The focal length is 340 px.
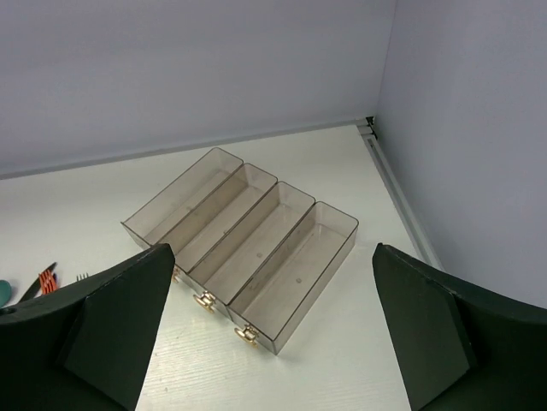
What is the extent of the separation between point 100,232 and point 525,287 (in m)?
0.652

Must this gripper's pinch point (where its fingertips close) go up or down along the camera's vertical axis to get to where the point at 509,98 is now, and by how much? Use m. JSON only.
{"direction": "up", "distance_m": 0.138}

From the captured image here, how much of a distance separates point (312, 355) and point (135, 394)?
1.264ft

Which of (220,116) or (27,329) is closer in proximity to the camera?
(27,329)

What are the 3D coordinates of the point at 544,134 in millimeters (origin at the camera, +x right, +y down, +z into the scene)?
(273, -69, 331)

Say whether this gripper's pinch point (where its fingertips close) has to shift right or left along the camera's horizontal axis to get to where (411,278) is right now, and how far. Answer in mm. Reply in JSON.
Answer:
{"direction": "right", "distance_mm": 45}

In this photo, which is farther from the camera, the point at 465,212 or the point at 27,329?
the point at 465,212

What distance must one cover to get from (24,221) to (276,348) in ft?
1.814

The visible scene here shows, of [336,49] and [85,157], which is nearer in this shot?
[336,49]

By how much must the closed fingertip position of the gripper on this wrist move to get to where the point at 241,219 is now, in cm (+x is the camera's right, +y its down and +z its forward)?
(-4.6, 0.4, 39.1)

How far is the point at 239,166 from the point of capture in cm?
61.3

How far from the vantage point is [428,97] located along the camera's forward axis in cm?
53.3

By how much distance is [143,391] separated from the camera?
0.445m

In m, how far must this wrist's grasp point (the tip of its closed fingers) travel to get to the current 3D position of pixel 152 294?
0.052

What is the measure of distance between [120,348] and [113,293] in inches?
0.72

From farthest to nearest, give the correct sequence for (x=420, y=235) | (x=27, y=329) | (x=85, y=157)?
(x=85, y=157), (x=420, y=235), (x=27, y=329)

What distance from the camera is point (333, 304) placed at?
49.8 cm

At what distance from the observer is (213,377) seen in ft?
1.473

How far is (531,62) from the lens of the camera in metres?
0.334

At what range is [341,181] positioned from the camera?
0.649 metres

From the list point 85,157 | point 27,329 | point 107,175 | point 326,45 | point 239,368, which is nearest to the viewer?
point 27,329

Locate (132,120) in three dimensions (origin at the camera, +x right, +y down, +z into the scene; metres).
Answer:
(-0.291, -0.177, 0.709)

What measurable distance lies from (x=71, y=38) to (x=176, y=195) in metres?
0.319

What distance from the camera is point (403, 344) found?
114 millimetres

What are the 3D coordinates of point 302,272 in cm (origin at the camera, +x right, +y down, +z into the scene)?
(5.2, 10.8, 53.4)

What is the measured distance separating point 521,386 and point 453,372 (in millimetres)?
23

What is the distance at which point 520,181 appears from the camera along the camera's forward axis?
0.369 meters
